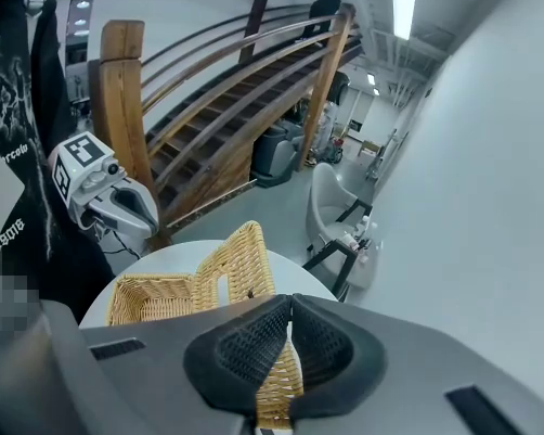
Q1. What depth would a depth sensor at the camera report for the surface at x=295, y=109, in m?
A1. Close to 2.29 meters.

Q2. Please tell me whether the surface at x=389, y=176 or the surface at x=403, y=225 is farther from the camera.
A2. The surface at x=389, y=176 lies farther out.

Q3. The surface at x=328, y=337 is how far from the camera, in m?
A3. I'd estimate 0.06 meters.

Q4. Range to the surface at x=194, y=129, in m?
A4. 1.48 meters, roughly.

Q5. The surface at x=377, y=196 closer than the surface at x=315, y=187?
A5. no

